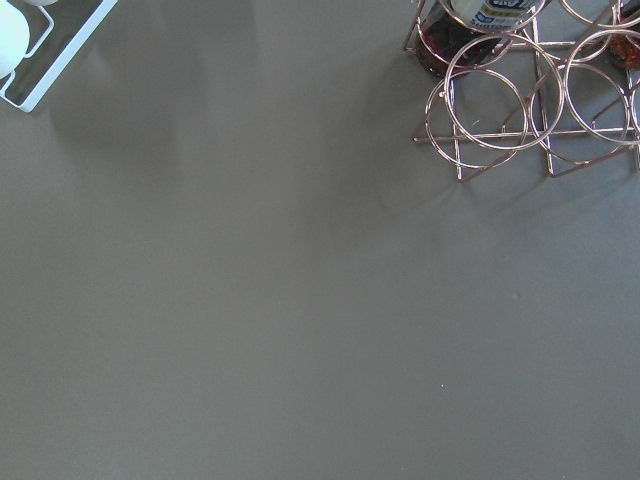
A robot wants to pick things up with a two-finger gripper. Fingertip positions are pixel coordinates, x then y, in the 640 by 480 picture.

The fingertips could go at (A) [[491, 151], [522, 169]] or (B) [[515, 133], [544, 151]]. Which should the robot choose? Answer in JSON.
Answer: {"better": "B", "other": "blocked"}

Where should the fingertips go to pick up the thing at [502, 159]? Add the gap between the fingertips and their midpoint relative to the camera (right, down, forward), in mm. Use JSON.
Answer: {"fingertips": [[526, 125], [551, 142]], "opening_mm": 27, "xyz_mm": [197, -98, 420]}

